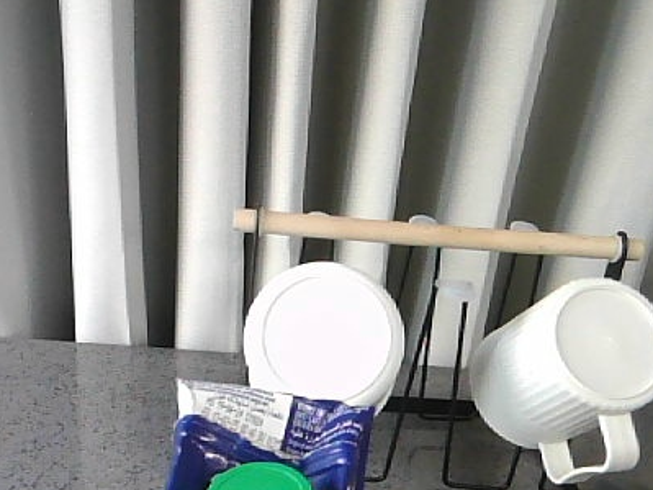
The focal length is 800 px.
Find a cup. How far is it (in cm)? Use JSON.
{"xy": [581, 359], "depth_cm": 42.2}
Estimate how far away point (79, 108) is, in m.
0.57
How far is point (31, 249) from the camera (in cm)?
64.3
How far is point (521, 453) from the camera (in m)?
0.57
